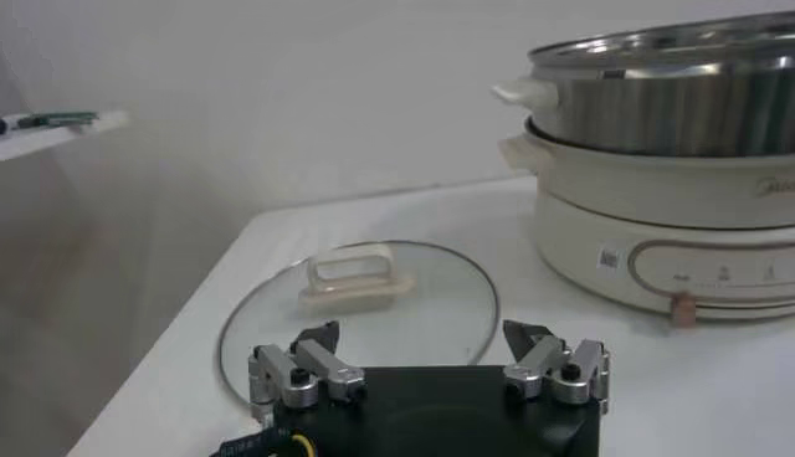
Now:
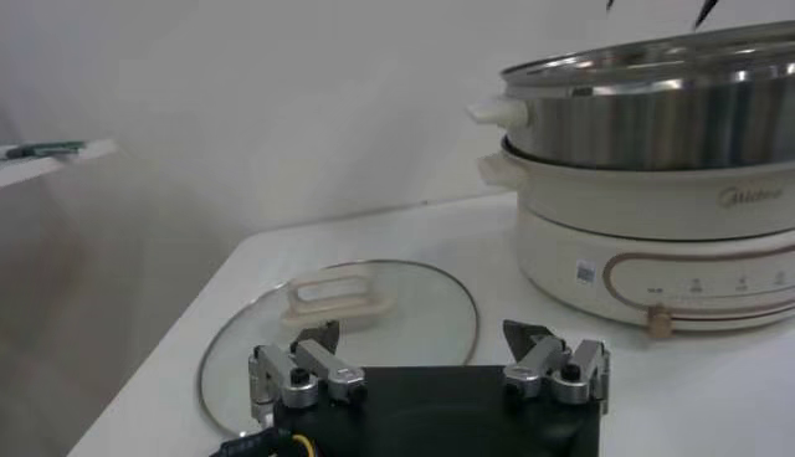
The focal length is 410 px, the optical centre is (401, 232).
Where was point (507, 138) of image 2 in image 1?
[531, 120]
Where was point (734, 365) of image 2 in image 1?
[757, 354]
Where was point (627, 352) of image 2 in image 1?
[649, 338]
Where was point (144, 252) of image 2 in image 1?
[154, 228]
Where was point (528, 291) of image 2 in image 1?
[546, 275]
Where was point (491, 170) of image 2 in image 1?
[514, 153]
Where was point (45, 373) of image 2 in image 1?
[54, 345]
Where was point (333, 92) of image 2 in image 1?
[349, 70]
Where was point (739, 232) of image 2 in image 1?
[771, 221]
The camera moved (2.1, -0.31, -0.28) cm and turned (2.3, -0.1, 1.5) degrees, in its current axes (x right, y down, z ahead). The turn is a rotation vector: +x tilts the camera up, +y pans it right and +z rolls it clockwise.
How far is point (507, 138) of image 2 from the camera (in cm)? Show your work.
In image 1: (531, 120)
Lens distortion: small
Without the rotation = (531, 120) rotated by (-2.3, 0.1, -1.5) degrees = (528, 134)
Parallax in x = 528 - 507 = 21 px
Pixels from centre = 528 - 401 = 127 px
Depth = (focal length * move right - pixels from centre * move ahead) / parallax = (410 * 2.1 - 127 * (-0.28)) / 21 = (861 - (-35.56)) / 21 = 896.56 / 21 = 42.7 cm
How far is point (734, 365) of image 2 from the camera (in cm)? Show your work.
In image 1: (757, 354)
Lens distortion: small
Without the rotation = (757, 354) rotated by (-2.3, 0.1, -1.5) degrees = (766, 363)
Parallax in x = 766 - 734 = 32 px
Pixels from centre = 766 - 401 = 365 px
Depth = (focal length * move right - pixels from centre * move ahead) / parallax = (410 * 2.1 - 365 * (-0.28)) / 32 = (861 - (-102.2)) / 32 = 963.2 / 32 = 30.1 cm
